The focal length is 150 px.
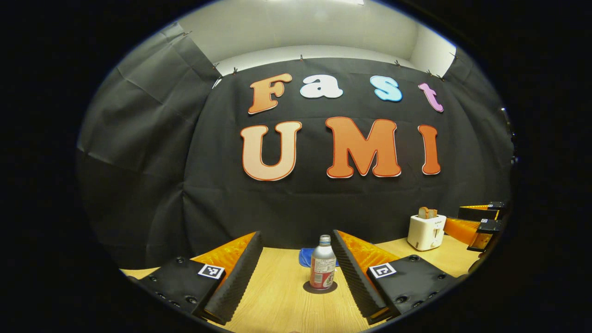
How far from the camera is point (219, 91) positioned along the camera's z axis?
71.6cm

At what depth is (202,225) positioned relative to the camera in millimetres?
580

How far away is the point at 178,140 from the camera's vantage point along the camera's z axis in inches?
21.64

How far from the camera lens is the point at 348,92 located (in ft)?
1.987

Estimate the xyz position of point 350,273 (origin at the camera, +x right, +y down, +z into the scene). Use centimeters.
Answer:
(3.8, 8.3, 7.4)

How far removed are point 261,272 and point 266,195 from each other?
35.2 cm

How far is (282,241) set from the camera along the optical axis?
22.45 inches

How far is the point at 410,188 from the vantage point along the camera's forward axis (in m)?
0.499

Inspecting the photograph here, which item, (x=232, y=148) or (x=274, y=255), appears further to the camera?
(x=232, y=148)

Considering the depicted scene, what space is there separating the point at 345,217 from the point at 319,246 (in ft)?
0.970

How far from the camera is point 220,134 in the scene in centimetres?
67.6

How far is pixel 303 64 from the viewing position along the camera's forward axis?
27.19 inches

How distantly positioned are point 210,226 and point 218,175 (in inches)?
11.74

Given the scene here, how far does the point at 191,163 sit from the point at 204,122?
0.885 ft

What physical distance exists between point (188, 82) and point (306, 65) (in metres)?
0.710

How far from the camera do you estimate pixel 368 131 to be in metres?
0.554

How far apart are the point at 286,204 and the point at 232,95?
0.745 m

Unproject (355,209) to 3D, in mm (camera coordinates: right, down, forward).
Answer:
(235, 183, 527)

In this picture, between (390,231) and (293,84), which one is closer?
(390,231)

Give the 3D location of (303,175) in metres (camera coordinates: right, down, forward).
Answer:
(0.032, 0.028, 0.583)
